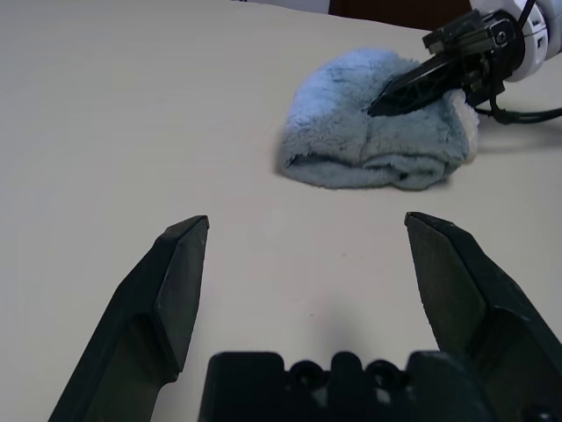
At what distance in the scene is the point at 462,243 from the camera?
9.4 centimetres

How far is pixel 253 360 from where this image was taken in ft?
0.200

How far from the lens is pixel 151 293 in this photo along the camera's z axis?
8.4 centimetres

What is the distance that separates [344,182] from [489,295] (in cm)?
20.4

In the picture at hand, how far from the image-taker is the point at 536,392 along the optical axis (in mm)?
67

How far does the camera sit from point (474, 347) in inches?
3.18

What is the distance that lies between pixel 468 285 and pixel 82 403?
0.085 meters

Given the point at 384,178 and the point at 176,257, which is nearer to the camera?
the point at 176,257

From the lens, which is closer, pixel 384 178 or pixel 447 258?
pixel 447 258

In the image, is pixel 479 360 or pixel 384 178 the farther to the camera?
pixel 384 178

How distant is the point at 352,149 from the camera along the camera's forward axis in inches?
10.63

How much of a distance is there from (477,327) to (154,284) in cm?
7.7

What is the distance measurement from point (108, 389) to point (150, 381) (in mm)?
19

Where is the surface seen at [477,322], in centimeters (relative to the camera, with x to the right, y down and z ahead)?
(4.4, 2.5, 7.8)

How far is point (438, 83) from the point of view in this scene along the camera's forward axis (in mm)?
284

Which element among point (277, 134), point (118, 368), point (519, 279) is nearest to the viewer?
point (118, 368)

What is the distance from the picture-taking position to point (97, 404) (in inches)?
2.47

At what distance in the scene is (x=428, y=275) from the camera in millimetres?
106

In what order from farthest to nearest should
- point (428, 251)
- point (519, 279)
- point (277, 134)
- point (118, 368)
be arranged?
point (277, 134)
point (519, 279)
point (428, 251)
point (118, 368)

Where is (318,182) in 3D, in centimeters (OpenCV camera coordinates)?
(2.9, -2.3, 27.8)

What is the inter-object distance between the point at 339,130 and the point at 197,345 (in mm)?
185

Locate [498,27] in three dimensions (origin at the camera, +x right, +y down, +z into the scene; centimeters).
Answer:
(17.1, -14.5, 27.3)

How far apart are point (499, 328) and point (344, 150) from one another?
8.20 inches
